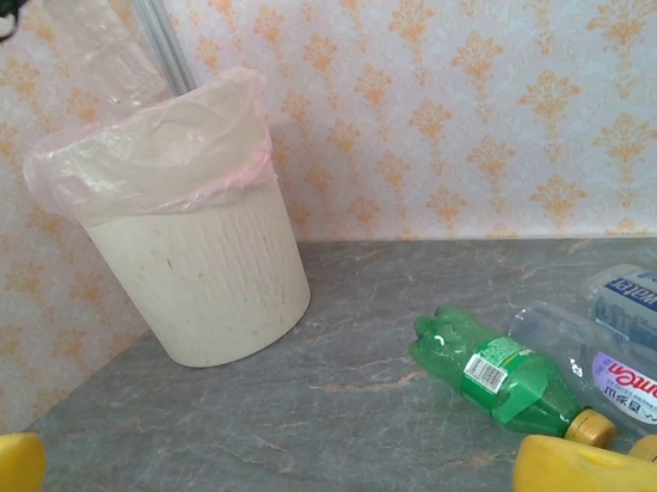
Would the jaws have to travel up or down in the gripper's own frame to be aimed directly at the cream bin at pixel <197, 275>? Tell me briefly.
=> The gripper should go down.
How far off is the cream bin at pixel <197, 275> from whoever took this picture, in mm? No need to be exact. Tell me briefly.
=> Its depth is about 515 millimetres.
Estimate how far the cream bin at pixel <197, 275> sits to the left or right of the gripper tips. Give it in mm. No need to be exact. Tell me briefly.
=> Roughly 91 millimetres left for the cream bin at pixel <197, 275>.
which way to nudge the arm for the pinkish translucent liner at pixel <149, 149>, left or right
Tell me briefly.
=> Left, as far as I can tell.
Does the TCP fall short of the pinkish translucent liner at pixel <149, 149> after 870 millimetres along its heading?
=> no
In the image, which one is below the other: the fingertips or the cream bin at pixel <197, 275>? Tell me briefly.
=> The fingertips appear below the cream bin at pixel <197, 275> in the image.
